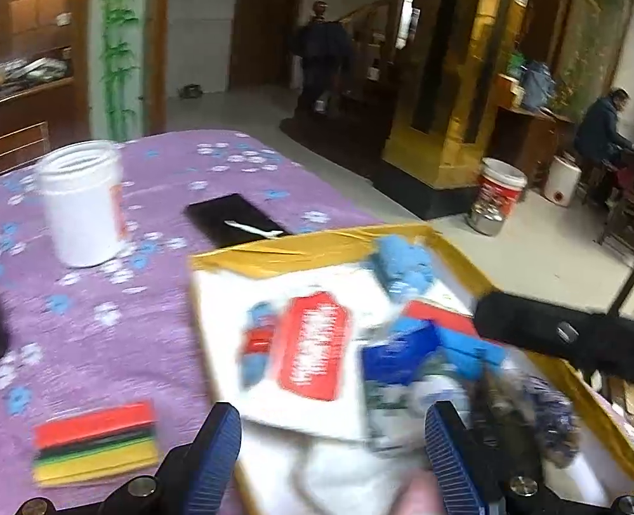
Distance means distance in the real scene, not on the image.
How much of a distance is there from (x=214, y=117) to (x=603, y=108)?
3.520 m

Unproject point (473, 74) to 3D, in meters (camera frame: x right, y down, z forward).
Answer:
(0.808, -1.001, 1.812)

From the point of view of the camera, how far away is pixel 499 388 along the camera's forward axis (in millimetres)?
190

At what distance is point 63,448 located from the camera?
0.574 ft

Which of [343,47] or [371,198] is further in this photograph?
[343,47]

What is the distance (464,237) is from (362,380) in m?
2.073

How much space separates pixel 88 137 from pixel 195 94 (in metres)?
3.591

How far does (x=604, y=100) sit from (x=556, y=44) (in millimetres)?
773

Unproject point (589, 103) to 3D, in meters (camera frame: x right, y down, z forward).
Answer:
(2.699, -1.678, 3.050)

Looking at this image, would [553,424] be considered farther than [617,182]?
No

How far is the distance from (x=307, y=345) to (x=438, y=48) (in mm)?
2119

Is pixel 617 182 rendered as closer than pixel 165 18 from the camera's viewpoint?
No

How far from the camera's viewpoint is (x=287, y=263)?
338mm

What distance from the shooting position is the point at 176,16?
3621 millimetres

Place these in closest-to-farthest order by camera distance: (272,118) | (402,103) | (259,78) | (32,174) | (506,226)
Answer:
(32,174) → (402,103) → (506,226) → (272,118) → (259,78)

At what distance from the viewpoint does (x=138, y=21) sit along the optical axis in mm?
1040

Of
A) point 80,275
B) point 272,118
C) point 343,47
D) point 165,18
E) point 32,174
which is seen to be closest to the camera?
point 80,275

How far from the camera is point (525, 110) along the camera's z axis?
2127mm

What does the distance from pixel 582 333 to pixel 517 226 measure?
2.624 m

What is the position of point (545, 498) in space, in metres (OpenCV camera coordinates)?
(0.049, 0.049, 0.061)

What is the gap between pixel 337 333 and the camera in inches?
9.29

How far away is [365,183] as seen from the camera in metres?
2.516

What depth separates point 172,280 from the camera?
0.339 m
